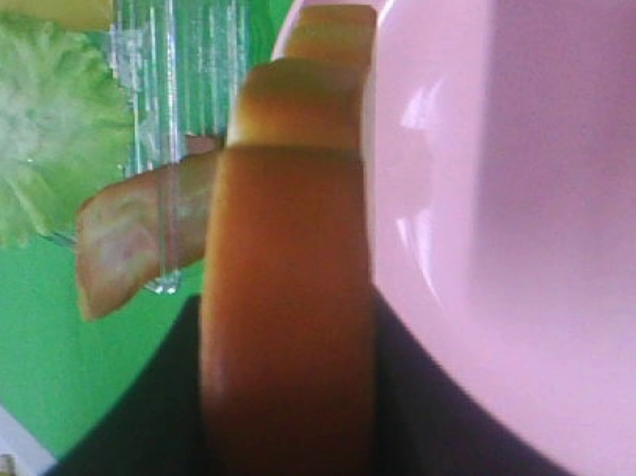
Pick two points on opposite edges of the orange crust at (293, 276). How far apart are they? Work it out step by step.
Actual size ≈ 1.8 cm
Opposite edges: (204, 276), (370, 277)
Size in the image = √((370 - 204)² + (277 - 276)²) = 166 px
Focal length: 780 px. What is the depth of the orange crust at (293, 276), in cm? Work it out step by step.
Distance from the camera = focal length × actual size / size in the image = 780 × 1.8 / 166 = 8.5 cm
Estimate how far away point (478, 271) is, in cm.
25.7
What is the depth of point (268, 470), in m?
0.078
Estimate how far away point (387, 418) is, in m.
0.083
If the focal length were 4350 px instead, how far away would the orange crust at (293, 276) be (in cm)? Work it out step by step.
Distance from the camera = focal length × actual size / size in the image = 4350 × 1.8 / 166 = 47.2 cm
